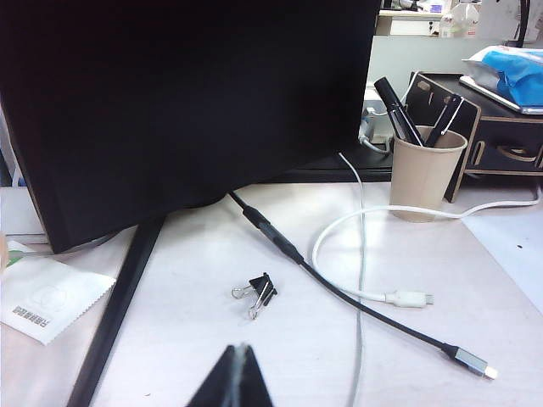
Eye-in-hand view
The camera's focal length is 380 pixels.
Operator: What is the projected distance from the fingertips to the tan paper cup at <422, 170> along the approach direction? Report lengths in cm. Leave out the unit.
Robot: 30.9
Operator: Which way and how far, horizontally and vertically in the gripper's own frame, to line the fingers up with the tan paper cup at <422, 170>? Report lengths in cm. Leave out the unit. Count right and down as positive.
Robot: [+15.8, +8.5]
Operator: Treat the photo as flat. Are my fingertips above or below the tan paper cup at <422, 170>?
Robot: below
